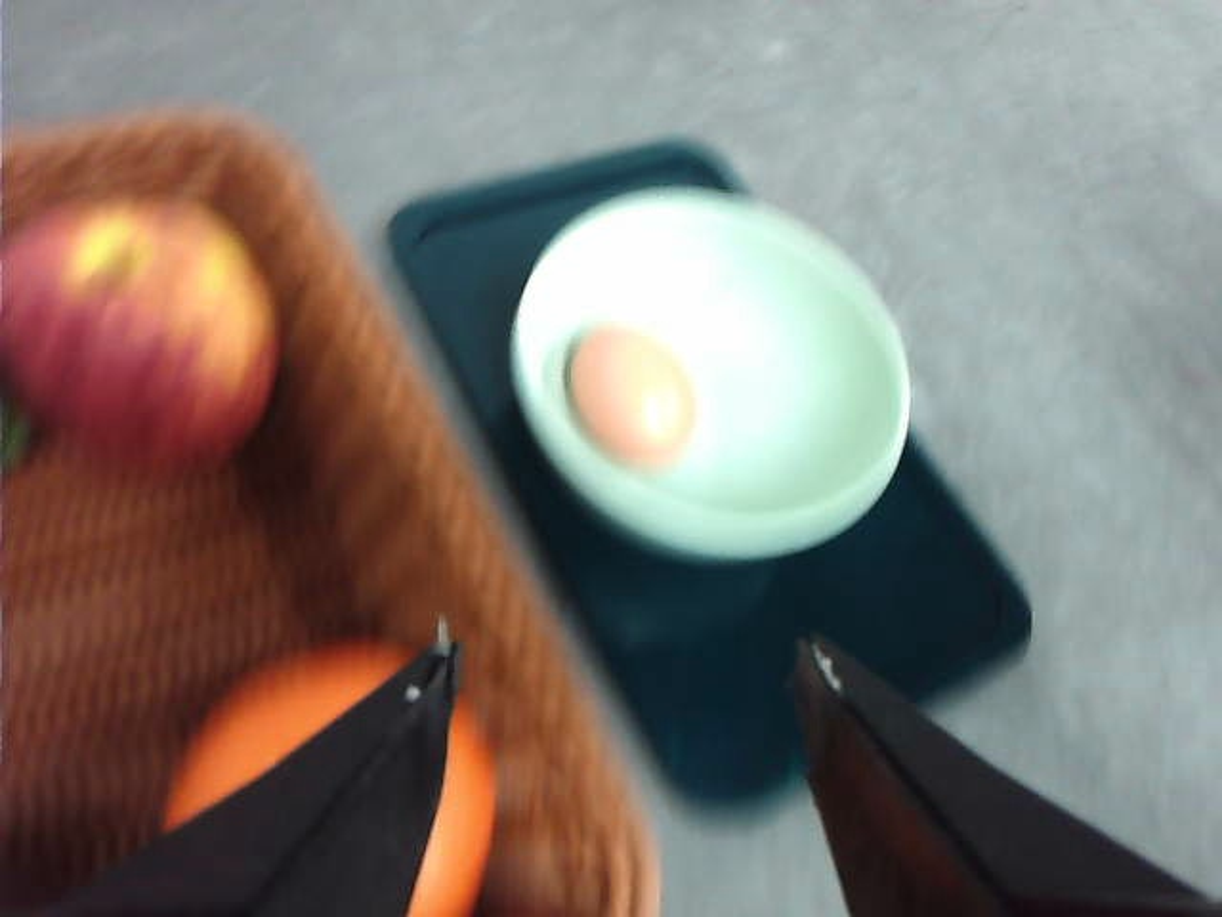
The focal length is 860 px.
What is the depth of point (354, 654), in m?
0.24
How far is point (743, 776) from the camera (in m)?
0.29
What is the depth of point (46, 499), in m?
0.27
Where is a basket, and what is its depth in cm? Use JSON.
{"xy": [350, 524], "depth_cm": 27.5}
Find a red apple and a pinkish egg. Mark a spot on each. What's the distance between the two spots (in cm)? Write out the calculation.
Red apple: at (138, 323), depth ~ 22.7 cm
Pinkish egg: at (631, 390), depth ~ 32.5 cm
Difference across the image ~ 12.8 cm
Depth difference = 32.5 - 22.7 = 9.8 cm
Distance = sqrt(difference across the image**2 + depth difference**2) = sqrt(12.8**2 + 9.8**2) = 16.1 cm
